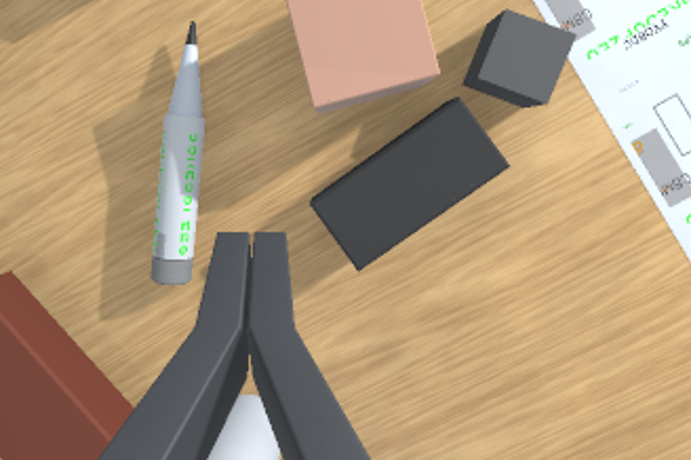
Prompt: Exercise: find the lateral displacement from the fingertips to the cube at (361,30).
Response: right by 3.4 cm

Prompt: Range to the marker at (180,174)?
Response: 23.8 cm

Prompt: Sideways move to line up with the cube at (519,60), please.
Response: right by 9.7 cm

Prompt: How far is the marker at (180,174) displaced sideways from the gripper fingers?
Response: left by 3.8 cm

